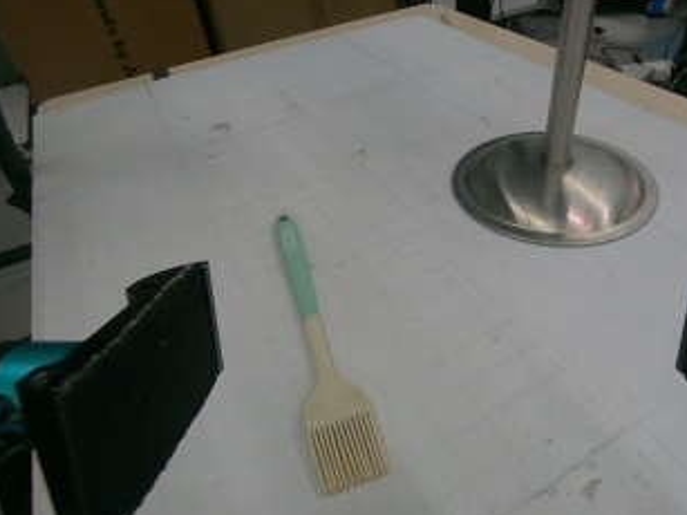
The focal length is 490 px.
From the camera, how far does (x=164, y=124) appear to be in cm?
51.3

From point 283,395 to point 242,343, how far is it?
0.04 meters

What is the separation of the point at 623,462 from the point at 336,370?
13.9 cm

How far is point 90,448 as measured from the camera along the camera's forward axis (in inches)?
2.31

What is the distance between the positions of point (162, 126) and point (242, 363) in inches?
12.94

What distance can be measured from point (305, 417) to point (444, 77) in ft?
1.35

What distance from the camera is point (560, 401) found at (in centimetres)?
22.0

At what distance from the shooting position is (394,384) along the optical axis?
9.59 inches

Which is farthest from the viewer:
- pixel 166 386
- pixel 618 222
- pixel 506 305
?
pixel 618 222

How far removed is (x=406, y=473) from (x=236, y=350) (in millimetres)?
118

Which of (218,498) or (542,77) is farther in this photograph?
(542,77)

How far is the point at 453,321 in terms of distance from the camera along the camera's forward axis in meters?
0.27

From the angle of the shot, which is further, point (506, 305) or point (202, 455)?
point (506, 305)

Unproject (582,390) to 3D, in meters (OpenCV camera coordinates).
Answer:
(0.115, 0.064, 0.223)

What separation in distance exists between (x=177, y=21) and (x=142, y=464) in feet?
6.67

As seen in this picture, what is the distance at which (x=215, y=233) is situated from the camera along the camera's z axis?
0.36 m

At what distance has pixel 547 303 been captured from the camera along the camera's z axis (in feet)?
0.87

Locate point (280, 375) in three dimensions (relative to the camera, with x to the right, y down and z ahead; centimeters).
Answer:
(-3.2, 6.1, 25.9)

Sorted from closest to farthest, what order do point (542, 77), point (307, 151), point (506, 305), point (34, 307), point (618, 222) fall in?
point (506, 305), point (618, 222), point (34, 307), point (307, 151), point (542, 77)

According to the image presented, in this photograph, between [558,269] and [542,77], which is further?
[542,77]

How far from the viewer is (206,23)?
1866mm

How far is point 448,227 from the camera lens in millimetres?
329

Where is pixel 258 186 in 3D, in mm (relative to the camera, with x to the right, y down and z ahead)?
(-67, -57, 401)
